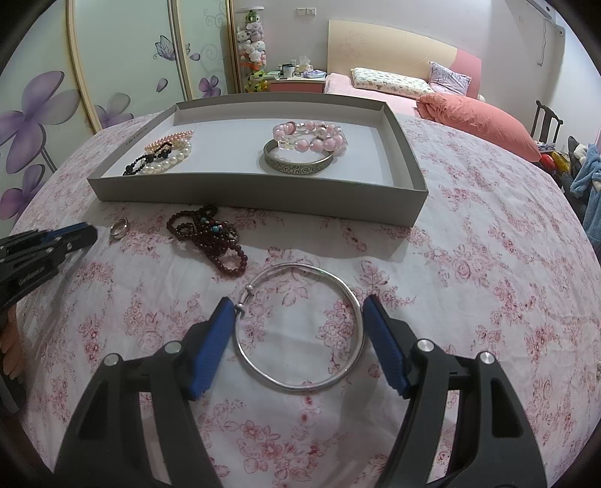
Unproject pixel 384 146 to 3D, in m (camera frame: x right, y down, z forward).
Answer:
(0.096, -0.111, 0.231)

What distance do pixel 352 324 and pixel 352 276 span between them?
31 mm

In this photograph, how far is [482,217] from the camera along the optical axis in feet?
0.554

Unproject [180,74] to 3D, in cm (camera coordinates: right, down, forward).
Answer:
(-79.1, -112.8, 106.3)

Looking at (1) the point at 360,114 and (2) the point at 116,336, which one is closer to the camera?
(2) the point at 116,336

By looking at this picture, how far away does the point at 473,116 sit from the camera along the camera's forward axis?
29.32 inches

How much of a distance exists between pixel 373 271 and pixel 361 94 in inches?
62.25

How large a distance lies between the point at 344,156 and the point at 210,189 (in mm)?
134

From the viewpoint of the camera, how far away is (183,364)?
64 mm

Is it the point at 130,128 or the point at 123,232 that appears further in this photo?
the point at 130,128

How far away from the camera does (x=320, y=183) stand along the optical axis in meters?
0.140

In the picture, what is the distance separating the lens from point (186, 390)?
0.055m

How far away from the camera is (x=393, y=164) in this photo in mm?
205

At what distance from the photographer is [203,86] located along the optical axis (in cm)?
133.4

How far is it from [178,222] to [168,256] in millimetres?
34

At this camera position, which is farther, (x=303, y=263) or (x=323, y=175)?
(x=323, y=175)

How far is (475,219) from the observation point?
166 mm

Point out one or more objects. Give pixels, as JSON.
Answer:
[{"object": "tangled dark red bead strand", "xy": [211, 234]}, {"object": "thin silver bangle", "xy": [299, 326]}, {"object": "pink bead bracelet", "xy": [312, 136]}, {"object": "patterned metal bangle", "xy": [299, 164]}]
